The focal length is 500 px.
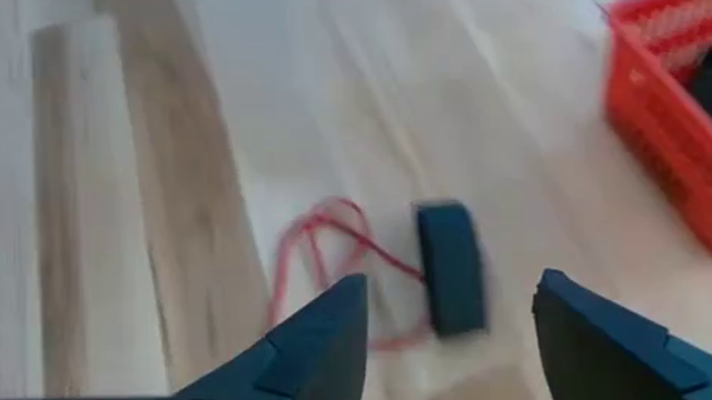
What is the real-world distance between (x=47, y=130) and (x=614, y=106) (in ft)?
0.881

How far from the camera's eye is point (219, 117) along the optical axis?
0.252 m

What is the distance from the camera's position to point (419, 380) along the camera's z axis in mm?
184

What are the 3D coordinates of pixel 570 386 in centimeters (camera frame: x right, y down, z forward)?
(3.7, 3.2, 8.1)

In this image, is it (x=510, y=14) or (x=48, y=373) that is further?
(x=510, y=14)

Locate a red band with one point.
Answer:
(332, 256)

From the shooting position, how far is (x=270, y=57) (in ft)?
0.877

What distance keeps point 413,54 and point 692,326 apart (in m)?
0.179

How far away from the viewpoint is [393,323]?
195 mm

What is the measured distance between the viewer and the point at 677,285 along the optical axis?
18.9cm

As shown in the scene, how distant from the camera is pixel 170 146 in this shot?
246 millimetres

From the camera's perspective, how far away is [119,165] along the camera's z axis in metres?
0.244

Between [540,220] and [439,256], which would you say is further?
[540,220]

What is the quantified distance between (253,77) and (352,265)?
0.116m

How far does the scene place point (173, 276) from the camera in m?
0.214

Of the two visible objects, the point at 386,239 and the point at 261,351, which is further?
the point at 386,239

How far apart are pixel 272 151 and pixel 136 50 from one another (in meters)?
0.103

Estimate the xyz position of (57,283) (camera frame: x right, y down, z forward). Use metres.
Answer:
(-0.122, 0.035, 0.218)
